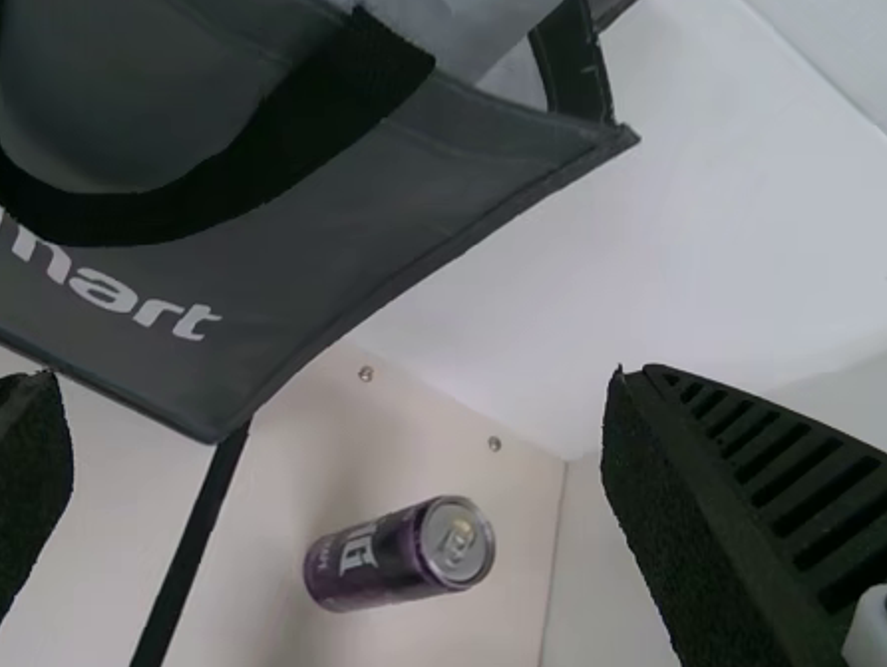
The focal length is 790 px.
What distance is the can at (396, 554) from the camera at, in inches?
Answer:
18.4
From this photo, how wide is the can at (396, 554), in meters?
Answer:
0.054
